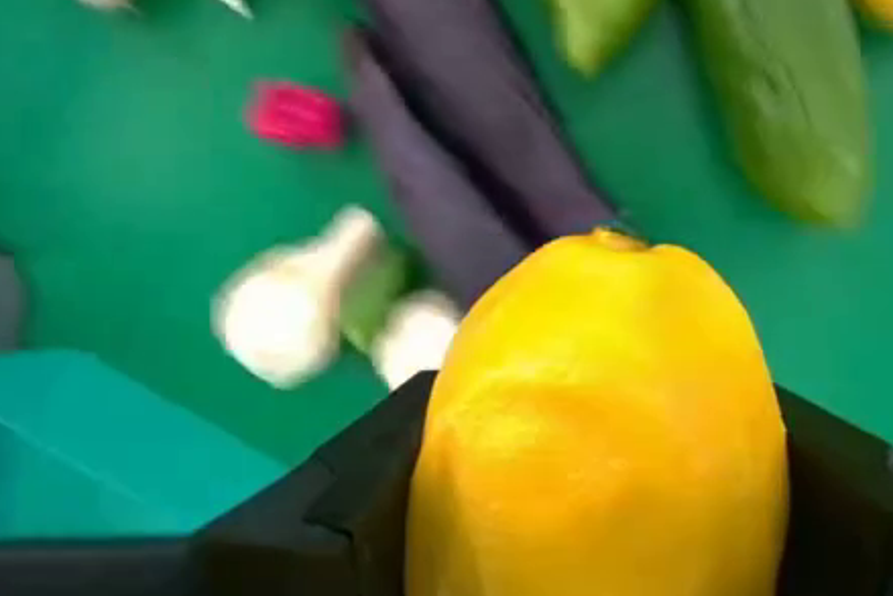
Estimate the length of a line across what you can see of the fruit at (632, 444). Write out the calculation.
Real size ≈ 4.1 cm
Edges: (424, 444), (784, 444)
Size in the image = 784 - 424 = 360 px
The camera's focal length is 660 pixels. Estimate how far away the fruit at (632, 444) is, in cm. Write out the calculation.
Distance from the camera = focal length · real size / size in the image = 660 · 4.1 / 360 = 7.5 cm
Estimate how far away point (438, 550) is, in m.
0.072
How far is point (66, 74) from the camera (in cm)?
28.3
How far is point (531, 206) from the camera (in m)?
0.218
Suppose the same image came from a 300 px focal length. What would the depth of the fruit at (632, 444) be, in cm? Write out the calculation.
Distance from the camera = focal length · real size / size in the image = 300 · 4.1 / 360 = 3.4 cm
